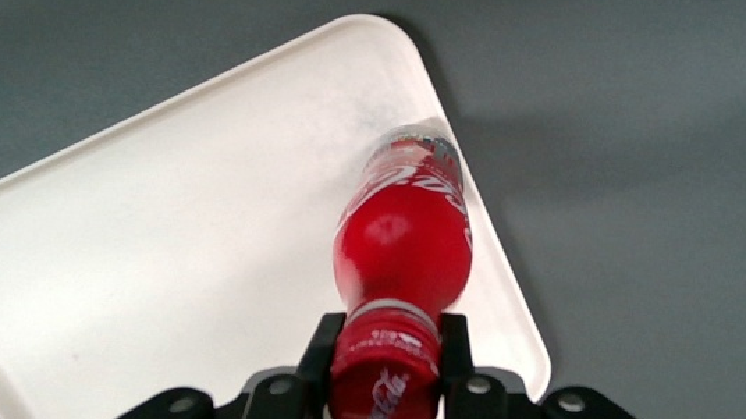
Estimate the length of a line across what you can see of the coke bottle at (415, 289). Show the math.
Real size ~ 4.3 cm
Edges: (337, 288), (463, 291)
Size in pixels = sqrt((463 - 337)**2 + (291 - 288)**2) = 126 px
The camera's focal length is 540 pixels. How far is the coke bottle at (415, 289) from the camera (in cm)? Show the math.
Depth = focal length * real size / size in pixels = 540 * 4.3 / 126 = 18.4 cm
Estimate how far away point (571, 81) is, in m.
0.302
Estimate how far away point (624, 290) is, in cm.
33.0
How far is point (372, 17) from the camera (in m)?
0.297
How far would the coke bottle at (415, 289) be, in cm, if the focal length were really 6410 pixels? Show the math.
Depth = focal length * real size / size in pixels = 6410 * 4.3 / 126 = 218.8 cm
